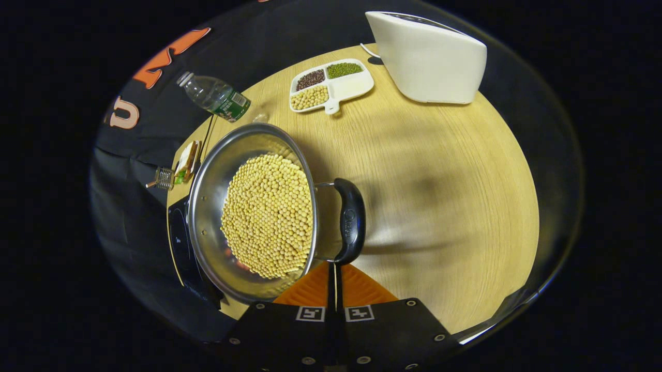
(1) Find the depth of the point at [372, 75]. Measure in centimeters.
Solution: 22.0 centimeters.
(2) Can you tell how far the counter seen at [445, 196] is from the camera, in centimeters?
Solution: 15.0 centimeters.
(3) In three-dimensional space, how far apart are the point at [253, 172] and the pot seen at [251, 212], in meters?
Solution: 0.073 meters.
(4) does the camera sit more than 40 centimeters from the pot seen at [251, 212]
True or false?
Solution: False.
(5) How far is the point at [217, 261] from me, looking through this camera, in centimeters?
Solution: 21.5 centimeters.
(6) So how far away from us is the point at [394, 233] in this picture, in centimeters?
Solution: 16.3 centimeters.
